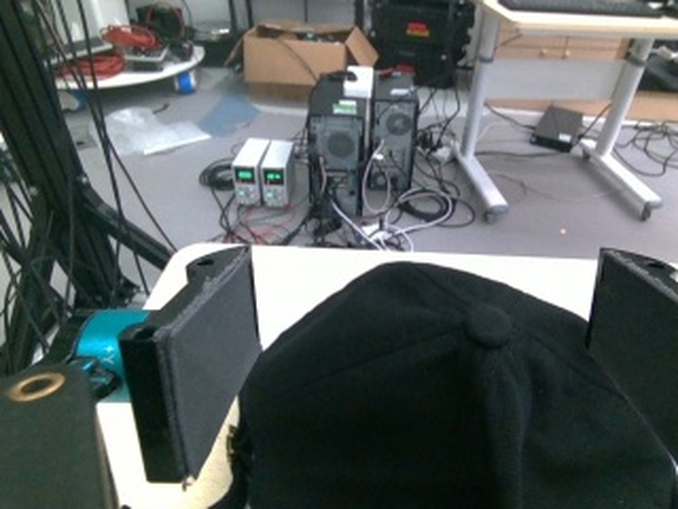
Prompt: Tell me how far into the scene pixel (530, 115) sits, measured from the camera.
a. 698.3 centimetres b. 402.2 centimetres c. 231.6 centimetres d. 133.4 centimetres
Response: c

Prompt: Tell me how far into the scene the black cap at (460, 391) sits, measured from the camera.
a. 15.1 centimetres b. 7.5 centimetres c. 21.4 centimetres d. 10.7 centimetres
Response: a

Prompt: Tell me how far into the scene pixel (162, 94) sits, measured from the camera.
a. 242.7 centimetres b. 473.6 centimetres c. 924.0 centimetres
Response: a

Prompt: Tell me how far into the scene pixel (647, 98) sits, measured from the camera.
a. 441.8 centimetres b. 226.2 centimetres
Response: b

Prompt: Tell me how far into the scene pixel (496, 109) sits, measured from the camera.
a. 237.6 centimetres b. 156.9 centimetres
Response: a

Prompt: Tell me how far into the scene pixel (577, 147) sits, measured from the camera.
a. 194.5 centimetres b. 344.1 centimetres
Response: a

